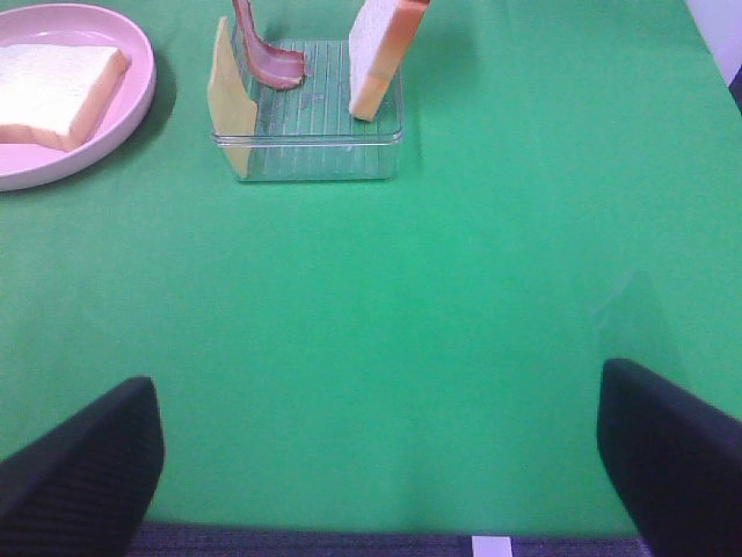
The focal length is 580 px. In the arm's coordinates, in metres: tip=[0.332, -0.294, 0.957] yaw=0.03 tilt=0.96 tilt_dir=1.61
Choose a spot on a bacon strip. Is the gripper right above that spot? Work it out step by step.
Bacon strip: at (276, 69)
Going straight down, the gripper lands at: (368, 554)
Error right in the image: about -0.075 m
Error up in the image: about 0.374 m
Image right, in the arm's axes = (cos(yaw), sin(yaw)) = (cos(0.03), sin(0.03)) = (1.000, 0.030)
Image up, in the arm's axes = (-sin(yaw), cos(yaw)) = (-0.030, 1.000)
Move = error right * image right + error up * image up = -0.075 * (1.000, 0.030) + 0.374 * (-0.030, 1.000) = (-0.086, 0.372) m
New position = tip + move = (0.332, -0.294) + (-0.086, 0.372) = (0.246, 0.078) m
Distance to move = sqrt((-0.086)^2 + 0.372^2) = 0.382 m
Lined up (within 0.02 m)? 0.382 >= 0.02, so no
